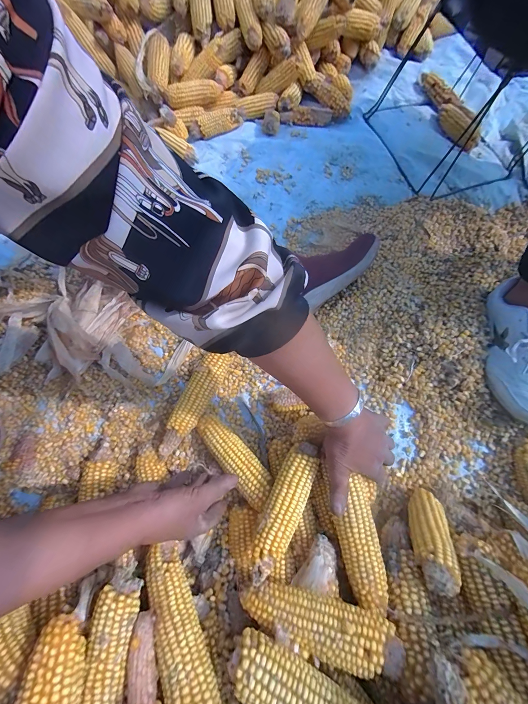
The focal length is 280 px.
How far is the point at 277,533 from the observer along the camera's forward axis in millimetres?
328

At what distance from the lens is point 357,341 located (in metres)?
0.520

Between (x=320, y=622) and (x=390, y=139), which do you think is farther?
(x=390, y=139)

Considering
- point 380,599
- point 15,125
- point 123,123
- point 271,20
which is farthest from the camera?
point 271,20

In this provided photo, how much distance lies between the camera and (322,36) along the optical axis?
717 millimetres

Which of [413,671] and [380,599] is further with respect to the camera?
[380,599]

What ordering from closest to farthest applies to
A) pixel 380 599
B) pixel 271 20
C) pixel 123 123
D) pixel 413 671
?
1. pixel 123 123
2. pixel 413 671
3. pixel 380 599
4. pixel 271 20

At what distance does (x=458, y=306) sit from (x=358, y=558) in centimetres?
43.9

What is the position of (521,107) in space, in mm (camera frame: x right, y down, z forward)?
(787, -750, 849)

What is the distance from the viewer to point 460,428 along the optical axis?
1.526 feet

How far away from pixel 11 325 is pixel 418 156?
0.975m

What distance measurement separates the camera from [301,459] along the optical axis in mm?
370

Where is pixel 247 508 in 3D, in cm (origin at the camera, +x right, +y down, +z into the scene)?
(-2.3, 22.3, 39.5)

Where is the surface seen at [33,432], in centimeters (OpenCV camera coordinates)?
(-39.6, 13.8, 47.6)

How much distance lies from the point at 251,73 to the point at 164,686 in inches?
44.74

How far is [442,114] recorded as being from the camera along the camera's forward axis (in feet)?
2.503

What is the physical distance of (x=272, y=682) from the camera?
0.250 meters

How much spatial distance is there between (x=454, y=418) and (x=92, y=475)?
585 millimetres

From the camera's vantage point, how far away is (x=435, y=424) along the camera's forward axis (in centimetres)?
46.8

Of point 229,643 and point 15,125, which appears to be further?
point 229,643

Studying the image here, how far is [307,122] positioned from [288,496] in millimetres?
879

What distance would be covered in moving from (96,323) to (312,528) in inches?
19.30

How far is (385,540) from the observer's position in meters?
0.360
